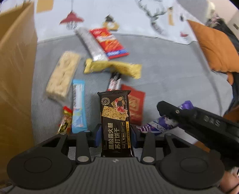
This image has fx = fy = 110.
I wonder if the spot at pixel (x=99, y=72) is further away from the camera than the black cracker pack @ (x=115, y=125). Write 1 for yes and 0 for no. 1
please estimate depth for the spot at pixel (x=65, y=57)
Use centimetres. about 19.7 cm
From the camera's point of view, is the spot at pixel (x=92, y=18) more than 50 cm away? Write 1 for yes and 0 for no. 0
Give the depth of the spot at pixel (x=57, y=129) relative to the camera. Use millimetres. about 159 mm
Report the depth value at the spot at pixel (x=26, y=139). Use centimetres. about 11.2 cm
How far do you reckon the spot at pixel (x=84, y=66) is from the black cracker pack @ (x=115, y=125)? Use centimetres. about 15.8 cm
